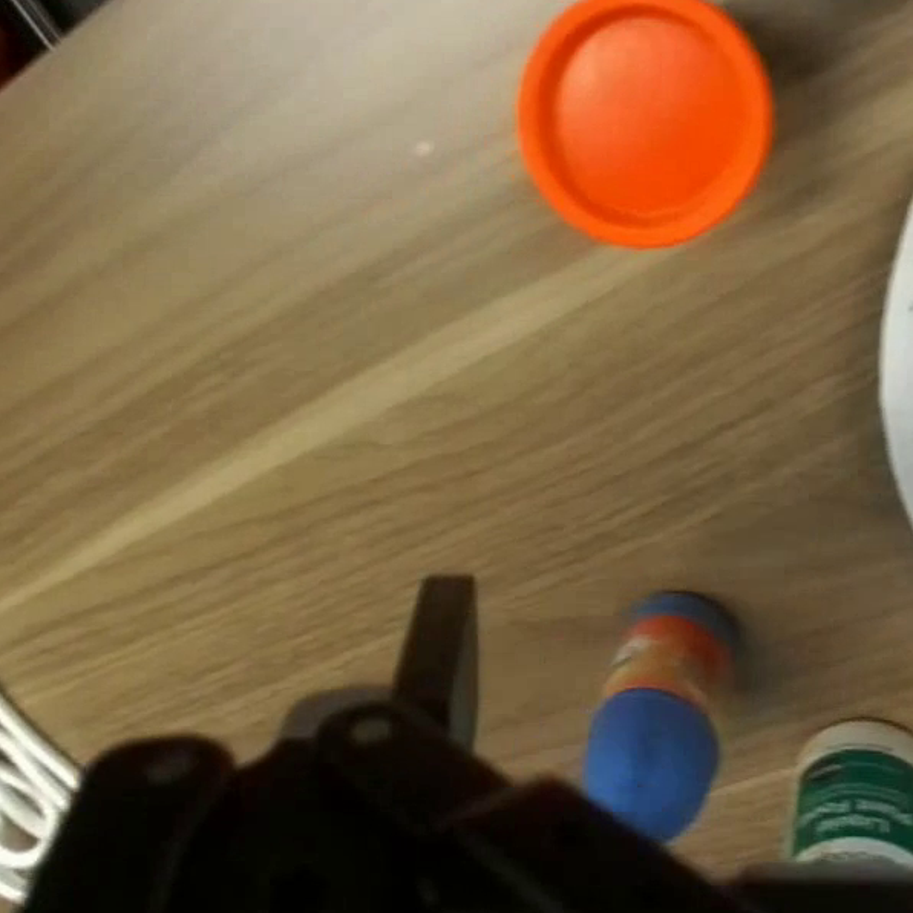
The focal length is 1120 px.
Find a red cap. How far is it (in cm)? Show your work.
Pixel: (648, 106)
Edge pixels: (518, 115), (771, 115)
Apparent size = 771 - 518 = 253 px
Physical size ≈ 5.1 cm
Distance = focal length × physical size / apparent size = 1120 × 5.1 / 253 = 22.6 cm
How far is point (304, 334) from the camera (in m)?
0.33
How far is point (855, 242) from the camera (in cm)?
27.7
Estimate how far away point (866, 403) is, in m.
0.29
